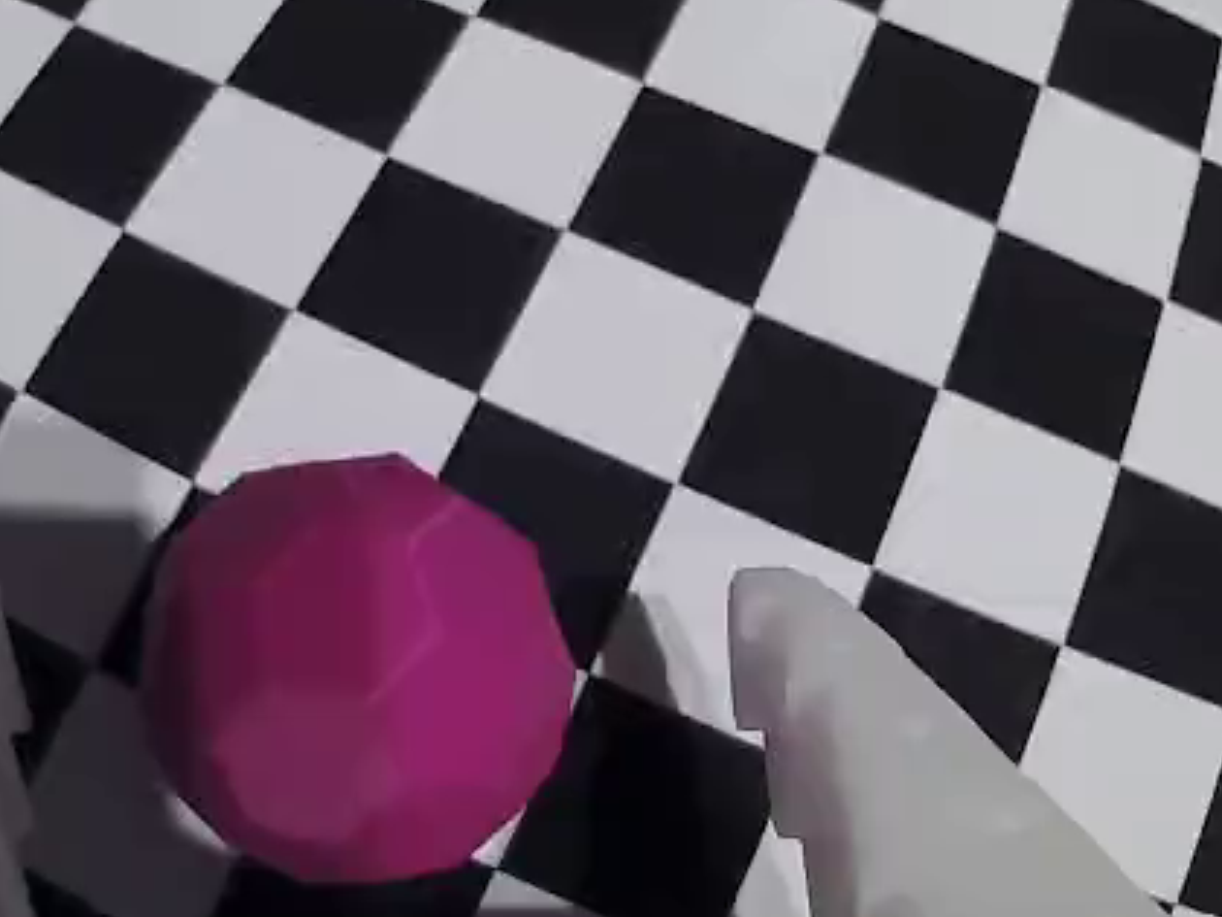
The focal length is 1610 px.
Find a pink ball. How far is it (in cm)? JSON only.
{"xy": [353, 659], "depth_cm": 10.7}
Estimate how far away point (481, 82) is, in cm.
16.8
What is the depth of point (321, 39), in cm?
16.9
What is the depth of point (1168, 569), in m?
0.15
